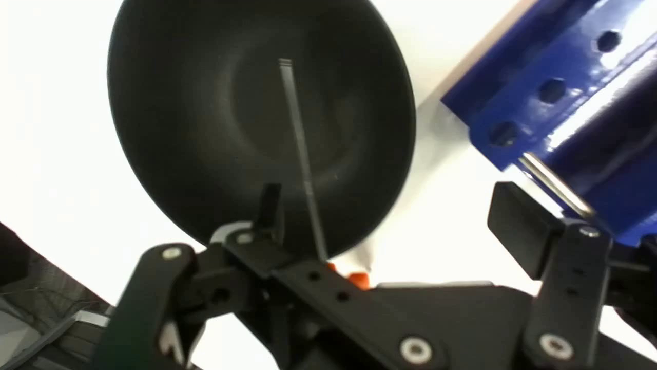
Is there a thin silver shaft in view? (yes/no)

Yes.

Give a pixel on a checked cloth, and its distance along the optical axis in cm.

Not visible.

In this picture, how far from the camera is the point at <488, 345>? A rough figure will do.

8 centimetres.

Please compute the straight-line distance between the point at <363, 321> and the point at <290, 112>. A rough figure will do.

22 centimetres.

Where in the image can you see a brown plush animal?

Not in the image.

